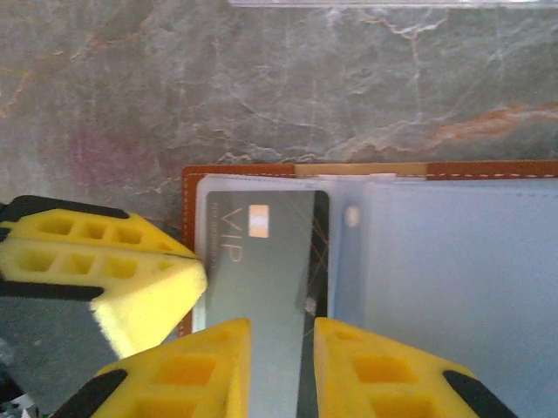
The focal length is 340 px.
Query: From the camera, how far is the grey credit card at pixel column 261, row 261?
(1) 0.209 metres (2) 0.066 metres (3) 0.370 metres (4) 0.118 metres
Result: (4) 0.118 metres
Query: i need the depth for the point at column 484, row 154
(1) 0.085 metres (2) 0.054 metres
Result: (1) 0.085 metres
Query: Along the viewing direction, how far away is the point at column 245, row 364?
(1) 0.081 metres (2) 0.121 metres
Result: (1) 0.081 metres
